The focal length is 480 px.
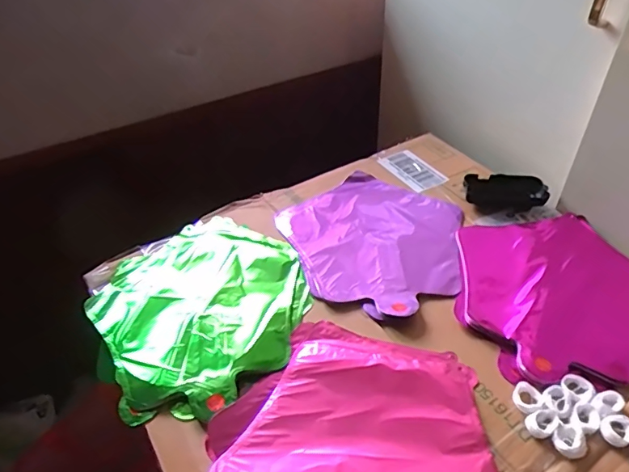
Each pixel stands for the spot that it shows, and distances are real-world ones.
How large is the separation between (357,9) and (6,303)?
3.656 ft

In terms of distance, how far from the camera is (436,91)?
1.11 metres

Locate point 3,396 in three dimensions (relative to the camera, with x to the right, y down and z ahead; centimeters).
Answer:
(-78.0, 40.3, 121.5)

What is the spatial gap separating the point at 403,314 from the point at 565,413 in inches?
6.88

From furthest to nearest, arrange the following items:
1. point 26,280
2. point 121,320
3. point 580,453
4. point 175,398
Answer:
point 26,280 > point 121,320 > point 175,398 > point 580,453

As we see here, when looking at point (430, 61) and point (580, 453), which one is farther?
point (430, 61)

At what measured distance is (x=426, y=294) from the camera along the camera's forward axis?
0.55 meters

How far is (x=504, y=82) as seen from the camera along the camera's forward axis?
1.12 m

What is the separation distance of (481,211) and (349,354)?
306 mm

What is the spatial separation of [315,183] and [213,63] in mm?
528

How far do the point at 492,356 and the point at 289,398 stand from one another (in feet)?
0.70

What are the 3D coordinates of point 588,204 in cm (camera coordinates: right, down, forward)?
(36.3, -4.2, 64.2)

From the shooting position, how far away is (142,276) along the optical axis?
60.6 centimetres

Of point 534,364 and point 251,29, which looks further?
point 251,29

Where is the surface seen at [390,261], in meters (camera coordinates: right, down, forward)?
(0.094, 0.031, 0.593)

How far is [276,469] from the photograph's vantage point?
41.6 centimetres

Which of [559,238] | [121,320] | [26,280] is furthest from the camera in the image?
[26,280]

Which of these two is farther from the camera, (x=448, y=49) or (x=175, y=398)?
(x=448, y=49)

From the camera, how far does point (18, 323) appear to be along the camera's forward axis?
1.09 meters

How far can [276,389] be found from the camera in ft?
1.56

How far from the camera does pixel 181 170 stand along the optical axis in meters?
1.07

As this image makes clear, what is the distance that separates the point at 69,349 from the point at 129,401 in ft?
2.87

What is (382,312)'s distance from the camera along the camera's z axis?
53.4cm
